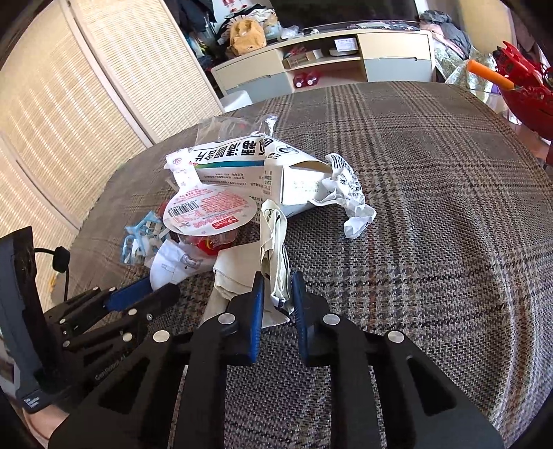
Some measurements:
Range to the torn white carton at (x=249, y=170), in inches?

6.2 in.

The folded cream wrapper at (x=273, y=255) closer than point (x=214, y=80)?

Yes.

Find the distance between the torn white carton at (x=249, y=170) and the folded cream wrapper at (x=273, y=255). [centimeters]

7.7 cm.

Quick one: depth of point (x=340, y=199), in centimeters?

12.6 cm.

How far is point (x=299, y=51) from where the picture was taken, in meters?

1.044 m.

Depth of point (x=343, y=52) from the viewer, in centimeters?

95.0 cm.

